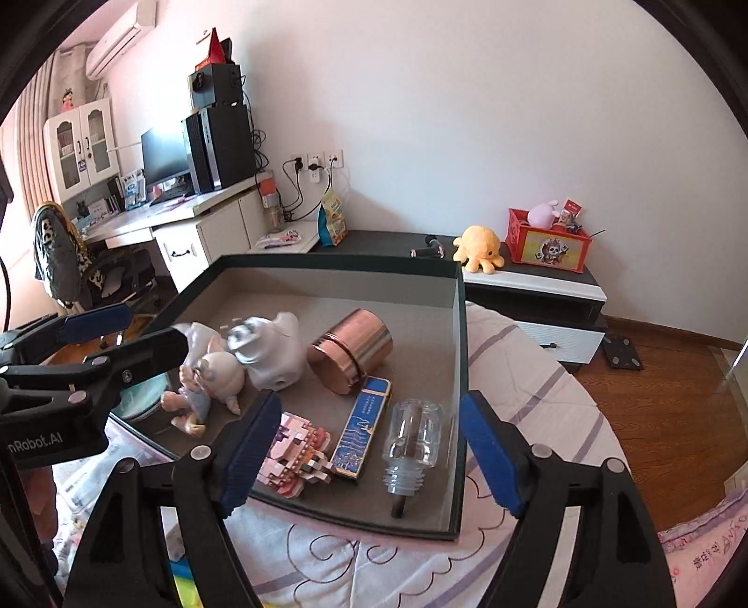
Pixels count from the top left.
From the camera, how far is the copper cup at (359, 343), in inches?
~7.9 in
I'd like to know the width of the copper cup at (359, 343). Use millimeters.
~42 mm
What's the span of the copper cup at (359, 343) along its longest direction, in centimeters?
~6.2 cm
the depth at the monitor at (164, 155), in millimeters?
~1072 mm
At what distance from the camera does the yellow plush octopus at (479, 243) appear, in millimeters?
~924 mm
